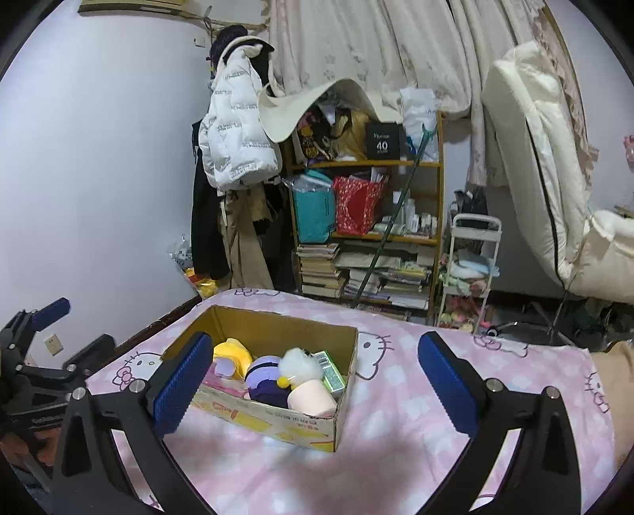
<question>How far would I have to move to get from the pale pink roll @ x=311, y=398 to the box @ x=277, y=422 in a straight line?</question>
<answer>4.9 centimeters</answer>
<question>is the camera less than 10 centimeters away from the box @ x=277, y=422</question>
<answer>No</answer>
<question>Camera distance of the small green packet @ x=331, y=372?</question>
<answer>31.3 centimeters</answer>
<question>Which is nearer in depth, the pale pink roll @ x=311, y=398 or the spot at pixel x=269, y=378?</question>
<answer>The pale pink roll @ x=311, y=398</answer>
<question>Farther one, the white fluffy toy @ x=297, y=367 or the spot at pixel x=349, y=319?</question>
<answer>The spot at pixel x=349, y=319</answer>
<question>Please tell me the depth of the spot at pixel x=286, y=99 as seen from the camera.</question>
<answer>99.7 centimeters</answer>
